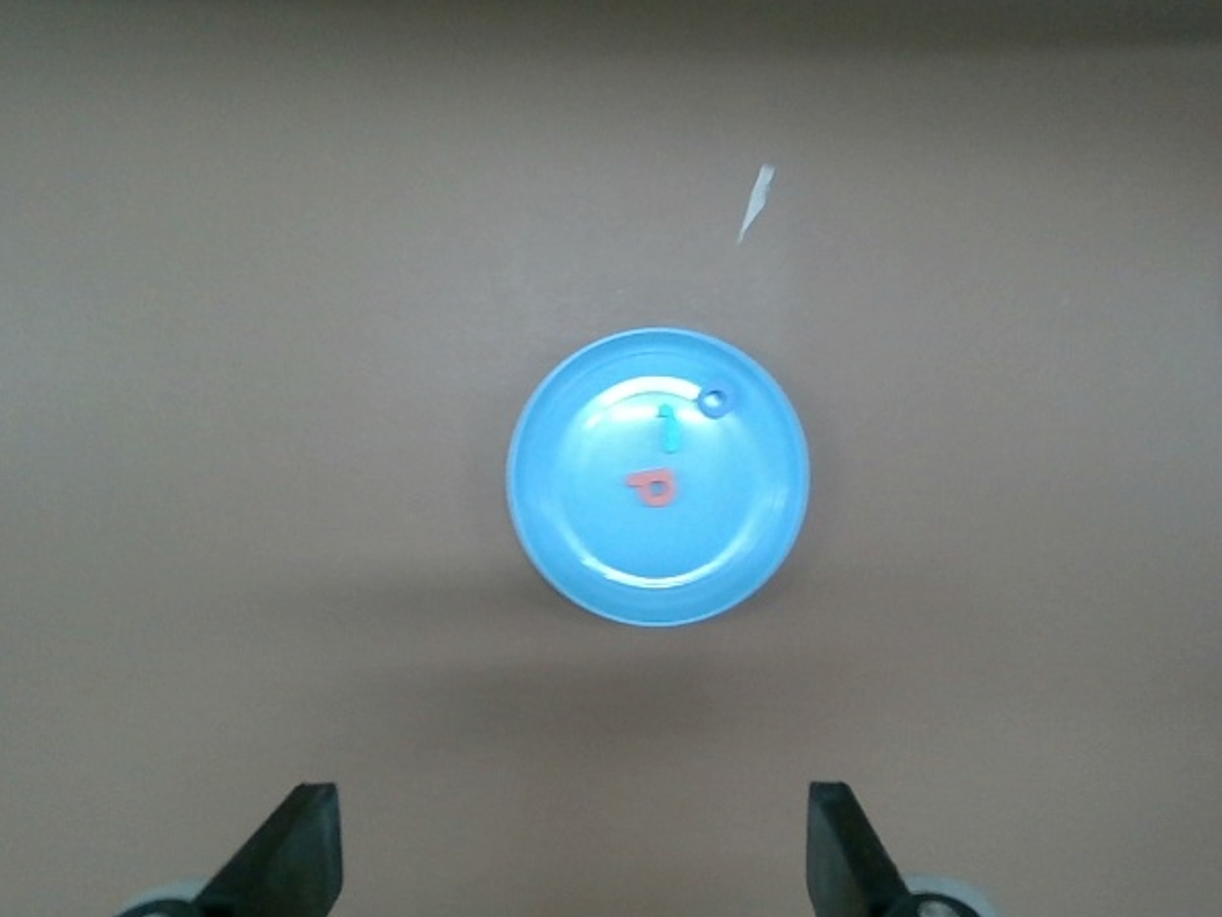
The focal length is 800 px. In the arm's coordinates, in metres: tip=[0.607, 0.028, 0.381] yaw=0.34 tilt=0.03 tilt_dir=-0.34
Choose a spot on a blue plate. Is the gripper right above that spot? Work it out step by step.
Blue plate: at (658, 451)
Spot straight below the gripper: (598, 531)
Gap right in the image ≈ 0.042 m
Gap up in the image ≈ 0.054 m
Image right, in the arm's axes = (cos(yaw), sin(yaw)) = (cos(0.34), sin(0.34)) = (0.943, 0.333)
Image up, in the arm's axes = (-sin(yaw), cos(yaw)) = (-0.333, 0.943)
Move = gap right × image right + gap up × image up = 0.042 × (0.943, 0.333) + 0.054 × (-0.333, 0.943) = (0.022, 0.065) m
Target = tip + move = (0.607, 0.028) + (0.022, 0.065) = (0.629, 0.093) m
Length of the move = √(0.022² + 0.065²) = 0.069 m
Lined up (within 0.02 m)? 0.069 ≥ 0.02, so no
